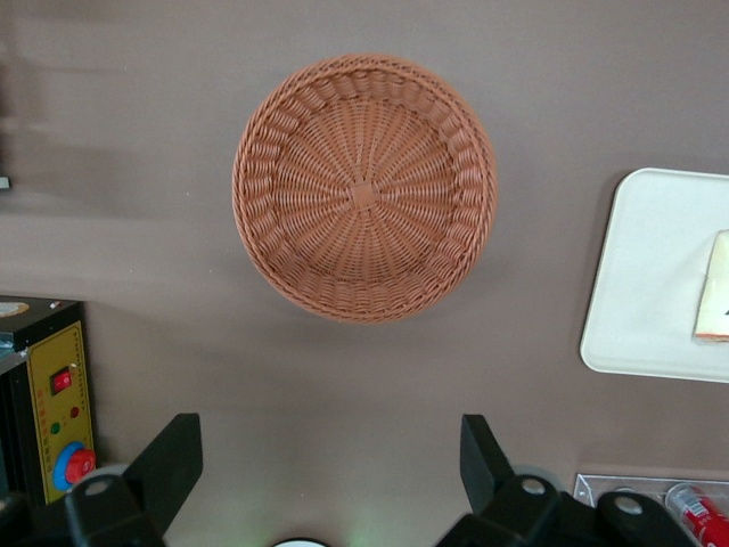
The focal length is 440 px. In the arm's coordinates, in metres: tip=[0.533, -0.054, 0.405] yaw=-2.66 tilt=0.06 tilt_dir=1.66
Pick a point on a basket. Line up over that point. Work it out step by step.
Basket: pixel (366, 170)
Spot straight below the gripper: (363, 250)
Offset right in the picture ≈ 0.004 m
Offset up in the picture ≈ 0.097 m
Picture right, in the arm's axes = (cos(yaw), sin(yaw)) = (cos(-2.66), sin(-2.66)) = (-0.886, -0.463)
Picture up, in the arm's axes = (-sin(yaw), cos(yaw)) = (0.463, -0.886)
Move = offset right × picture right + offset up × picture up = 0.004 × (-0.886, -0.463) + 0.097 × (0.463, -0.886) = (0.041, -0.088) m
Target = tip + move = (0.533, -0.054) + (0.041, -0.088) = (0.574, -0.142) m
Length of the move = √(0.041² + (-0.088)²) = 0.097 m
Already lined up (within 0.02 m)? 0.097 ≥ 0.02, so no
